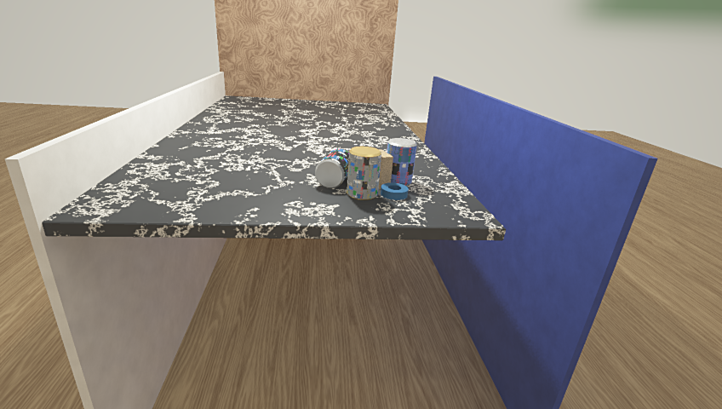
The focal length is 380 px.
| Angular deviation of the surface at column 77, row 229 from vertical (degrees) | 0 deg |
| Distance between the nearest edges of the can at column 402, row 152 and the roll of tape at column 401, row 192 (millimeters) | 24 mm |
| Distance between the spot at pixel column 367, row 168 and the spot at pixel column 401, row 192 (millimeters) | 107 mm |
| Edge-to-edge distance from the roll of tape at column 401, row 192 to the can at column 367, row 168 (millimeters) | 9 mm |
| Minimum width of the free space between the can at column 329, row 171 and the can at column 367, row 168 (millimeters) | 13 mm |
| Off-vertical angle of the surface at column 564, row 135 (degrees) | 0 deg |
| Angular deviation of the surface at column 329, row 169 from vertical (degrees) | 0 deg |
